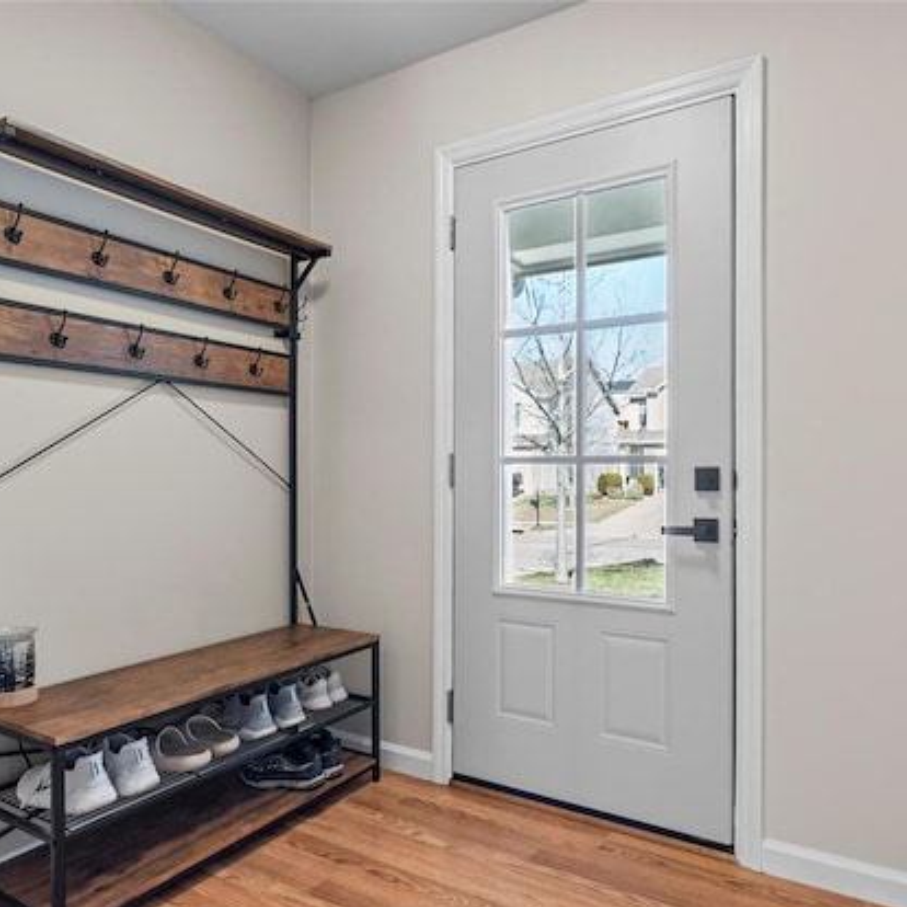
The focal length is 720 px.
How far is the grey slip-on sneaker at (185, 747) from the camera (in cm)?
192.6
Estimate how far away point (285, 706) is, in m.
2.221
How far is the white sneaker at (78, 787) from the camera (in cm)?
166.9
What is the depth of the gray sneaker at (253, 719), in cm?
216.2
